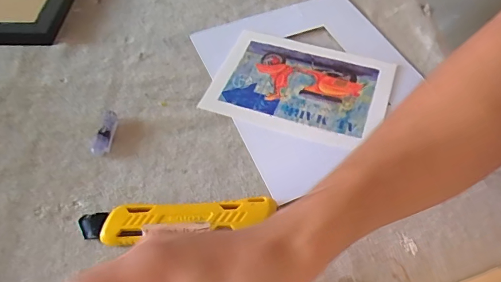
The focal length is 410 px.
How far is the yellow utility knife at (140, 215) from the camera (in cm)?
30.3
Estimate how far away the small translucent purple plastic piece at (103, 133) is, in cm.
35.8
